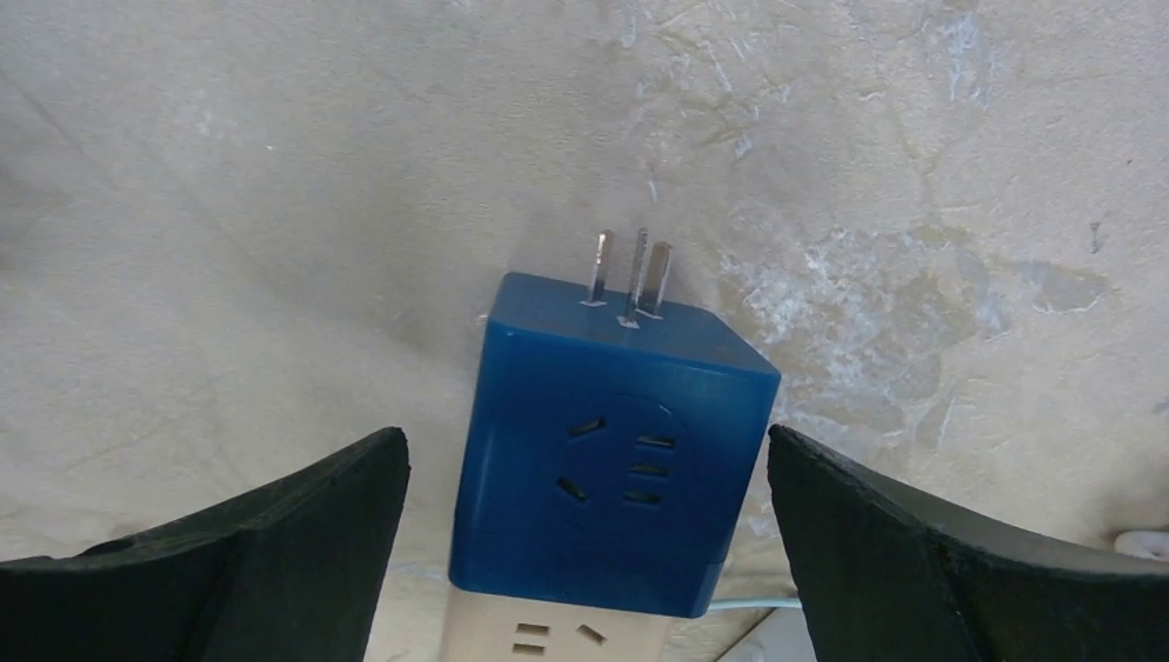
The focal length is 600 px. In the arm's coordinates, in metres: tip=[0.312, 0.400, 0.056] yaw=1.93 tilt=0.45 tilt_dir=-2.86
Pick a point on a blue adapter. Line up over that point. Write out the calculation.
Blue adapter: pixel (626, 389)
Going straight down, the gripper lands at: (587, 445)
Gap right in the picture ≈ 0.007 m
Gap up in the picture ≈ 0.027 m
Picture right, in the arm's axes = (cos(yaw), sin(yaw)) = (cos(1.93), sin(1.93)) = (-0.352, 0.936)
Picture up, in the arm's axes = (-sin(yaw), cos(yaw)) = (-0.936, -0.352)
Move = gap right × picture right + gap up × picture up = 0.007 × (-0.352, 0.936) + 0.027 × (-0.936, -0.352) = (-0.028, -0.003) m
Target = tip + move = (0.312, 0.400) + (-0.028, -0.003) = (0.284, 0.397) m
Length of the move = √((-0.028)² + (-0.003)²) = 0.028 m
Lined up already (within 0.02 m)? 0.028 ≥ 0.02, so no
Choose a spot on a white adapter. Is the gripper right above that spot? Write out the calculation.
White adapter: pixel (501, 628)
Going straight down, the gripper lands at: (587, 445)
Gap right in the picture ≈ -0.022 m
Gap up in the picture ≈ -0.038 m
Picture right, in the arm's axes = (cos(yaw), sin(yaw)) = (cos(1.93), sin(1.93)) = (-0.352, 0.936)
Picture up, in the arm's axes = (-sin(yaw), cos(yaw)) = (-0.936, -0.352)
Move = gap right × picture right + gap up × picture up = -0.022 × (-0.352, 0.936) + (-0.038) × (-0.936, -0.352) = (0.043, -0.007) m
Target = tip + move = (0.312, 0.400) + (0.043, -0.007) = (0.355, 0.393) m
Length of the move = √(0.043² + (-0.007)²) = 0.044 m
Lined up (within 0.02 m)? 0.044 ≥ 0.02, so no
